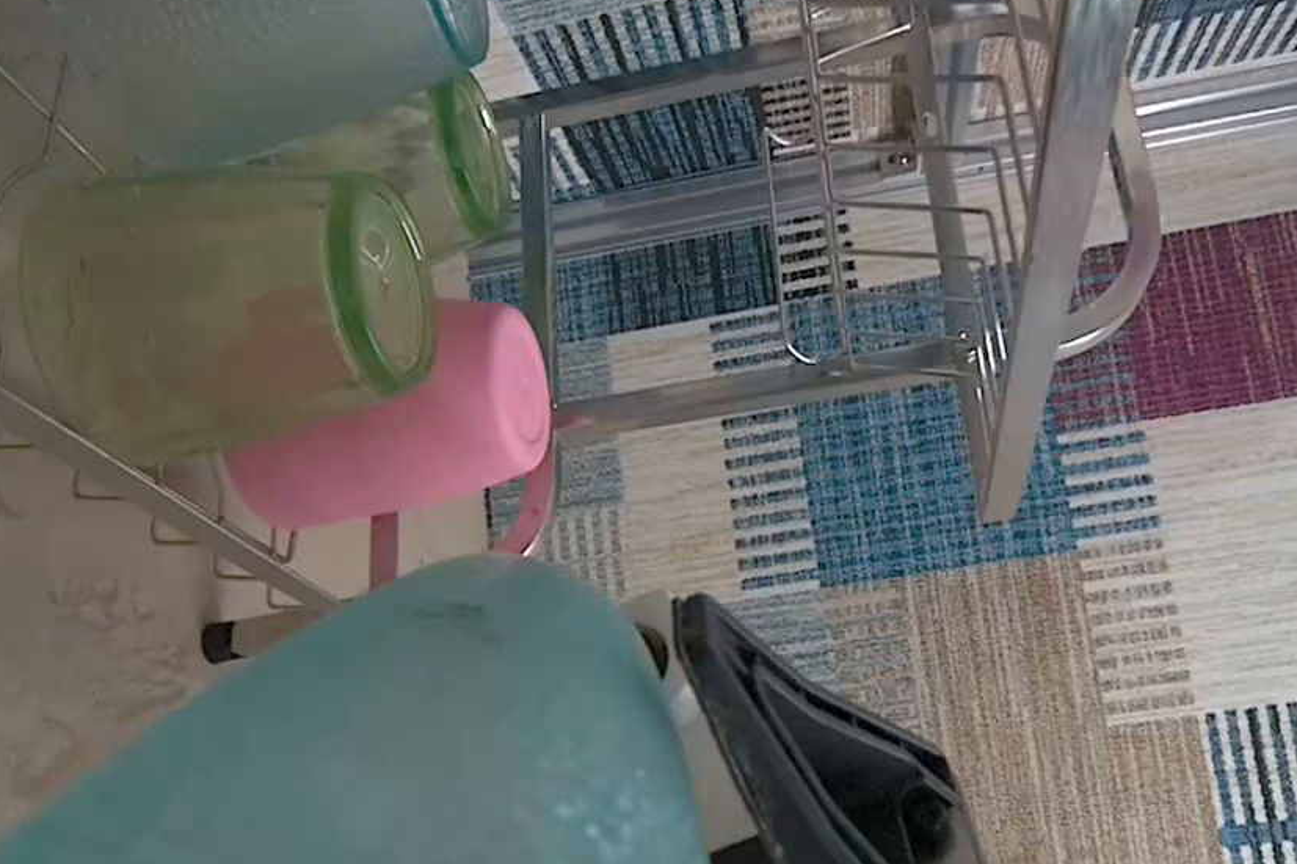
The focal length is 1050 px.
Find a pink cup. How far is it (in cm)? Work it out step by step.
Pixel: (444, 438)
Edges: (284, 527), (538, 349)
Apparent size = √((538 - 284)² + (527 - 349)²) = 310 px
True size ≈ 11.4 cm
Depth = focal length · true size / apparent size = 1050 · 11.4 / 310 = 38.6 cm
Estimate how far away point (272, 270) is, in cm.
29.1
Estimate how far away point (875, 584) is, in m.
0.80
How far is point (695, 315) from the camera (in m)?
0.85
